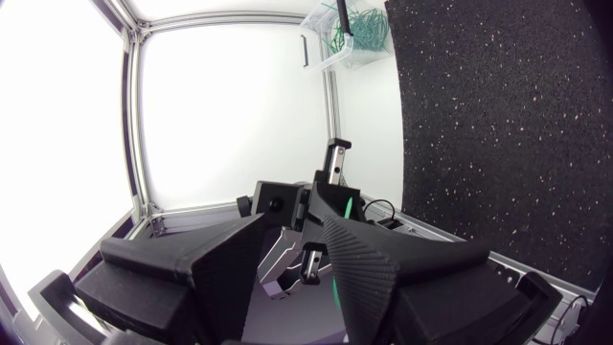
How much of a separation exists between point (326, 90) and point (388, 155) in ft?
1.245

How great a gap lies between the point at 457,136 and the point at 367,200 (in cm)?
39.2

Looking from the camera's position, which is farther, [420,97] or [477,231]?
[420,97]

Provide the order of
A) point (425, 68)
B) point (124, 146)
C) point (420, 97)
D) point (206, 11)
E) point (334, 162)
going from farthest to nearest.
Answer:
point (206, 11)
point (124, 146)
point (420, 97)
point (425, 68)
point (334, 162)

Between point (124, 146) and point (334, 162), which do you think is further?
point (124, 146)

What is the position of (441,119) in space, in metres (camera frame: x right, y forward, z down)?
(0.306, 0.386, -0.090)

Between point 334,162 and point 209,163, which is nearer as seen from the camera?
point 334,162

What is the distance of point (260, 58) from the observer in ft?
2.433

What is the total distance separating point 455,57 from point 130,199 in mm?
977

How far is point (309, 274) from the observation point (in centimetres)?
21.7

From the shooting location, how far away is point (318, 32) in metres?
0.668

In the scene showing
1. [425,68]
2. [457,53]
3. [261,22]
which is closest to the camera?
[457,53]

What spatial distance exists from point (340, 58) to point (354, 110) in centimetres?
28.3

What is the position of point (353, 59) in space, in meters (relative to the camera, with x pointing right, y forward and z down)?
(0.157, 0.546, -0.283)

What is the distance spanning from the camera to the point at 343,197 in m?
0.207

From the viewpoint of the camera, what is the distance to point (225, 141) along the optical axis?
0.742m

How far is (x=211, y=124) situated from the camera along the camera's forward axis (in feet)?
2.352

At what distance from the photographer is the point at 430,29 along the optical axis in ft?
1.133

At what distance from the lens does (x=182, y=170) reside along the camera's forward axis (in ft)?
2.297

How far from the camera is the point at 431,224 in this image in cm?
43.7

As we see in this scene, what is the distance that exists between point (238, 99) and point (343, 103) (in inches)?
15.17

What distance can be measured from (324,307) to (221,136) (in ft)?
4.379

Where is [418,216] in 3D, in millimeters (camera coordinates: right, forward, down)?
(307, 482, 139)
